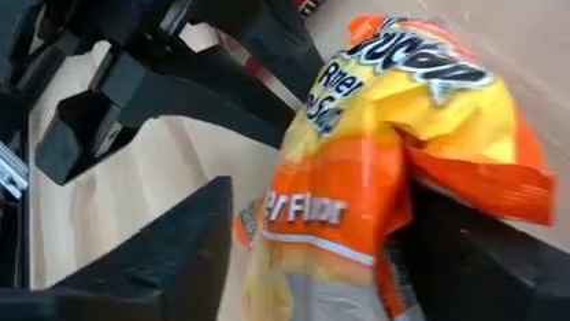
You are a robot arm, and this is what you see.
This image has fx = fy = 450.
I want to know how far the point at <429, 288> is from the camera. Give it in m. Digits only.
=> 0.091
Where along the depth axis is the point at <256, 3>, counting from the camera? Give it in m. Digits only.
=> 0.152
Need the closer of the point at <363, 184> and the point at <299, 37> to the camera.
=> point at <363, 184>
Taking 0.1 metres as the threshold, is the point at <477, 288> beyond it from the camera?
=> No
